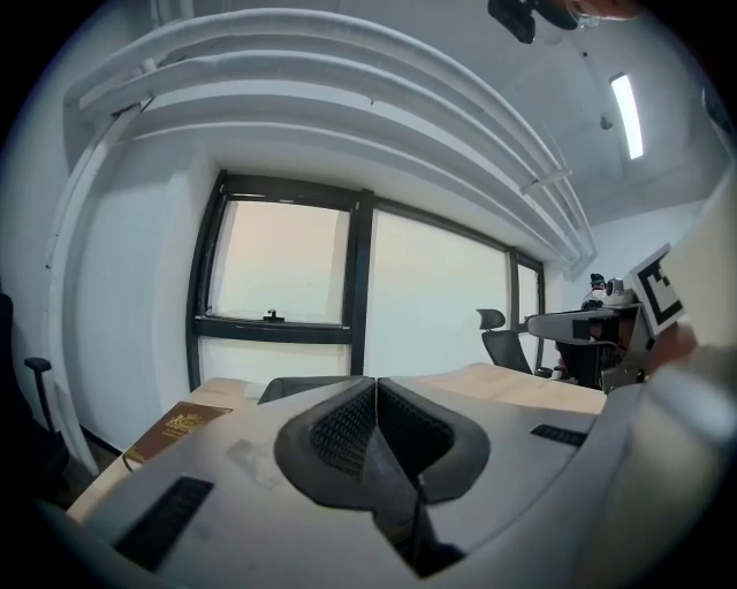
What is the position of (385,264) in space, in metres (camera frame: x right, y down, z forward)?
(0.091, -0.193, 1.083)

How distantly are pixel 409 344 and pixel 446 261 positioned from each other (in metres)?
0.676

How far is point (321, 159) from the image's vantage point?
72.4 cm

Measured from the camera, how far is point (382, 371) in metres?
1.013

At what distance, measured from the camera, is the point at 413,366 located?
107.7 cm

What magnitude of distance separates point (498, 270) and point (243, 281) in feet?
6.701

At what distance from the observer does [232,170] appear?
718 millimetres

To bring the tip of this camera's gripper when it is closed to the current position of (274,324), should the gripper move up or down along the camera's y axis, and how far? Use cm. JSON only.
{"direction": "down", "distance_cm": 10.4}

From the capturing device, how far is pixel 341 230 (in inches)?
39.72

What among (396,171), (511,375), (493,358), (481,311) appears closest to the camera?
(511,375)

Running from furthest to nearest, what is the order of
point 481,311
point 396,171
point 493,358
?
point 481,311 > point 493,358 > point 396,171

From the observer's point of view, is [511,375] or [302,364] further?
[302,364]

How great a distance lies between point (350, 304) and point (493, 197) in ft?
4.327

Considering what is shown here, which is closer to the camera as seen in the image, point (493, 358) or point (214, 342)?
point (214, 342)

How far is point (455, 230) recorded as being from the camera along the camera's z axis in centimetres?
127.3

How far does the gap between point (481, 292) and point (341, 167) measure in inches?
55.21

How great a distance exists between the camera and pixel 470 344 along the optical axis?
1231 millimetres

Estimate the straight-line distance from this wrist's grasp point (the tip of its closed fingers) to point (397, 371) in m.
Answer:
1.040

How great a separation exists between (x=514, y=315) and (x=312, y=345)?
184.9cm

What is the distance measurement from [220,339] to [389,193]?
1.281 m

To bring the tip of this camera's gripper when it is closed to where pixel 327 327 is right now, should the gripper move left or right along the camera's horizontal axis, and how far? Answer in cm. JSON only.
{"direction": "left", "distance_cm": 24.0}

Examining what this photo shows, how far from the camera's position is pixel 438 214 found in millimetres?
1184

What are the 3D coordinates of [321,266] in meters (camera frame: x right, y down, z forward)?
(-0.282, -0.163, 0.975)

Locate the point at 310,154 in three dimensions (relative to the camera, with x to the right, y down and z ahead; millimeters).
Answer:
(-295, -685, 689)

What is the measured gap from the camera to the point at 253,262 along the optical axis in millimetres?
848

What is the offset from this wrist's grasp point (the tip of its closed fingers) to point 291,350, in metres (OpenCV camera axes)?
(-0.424, 0.243, 0.739)
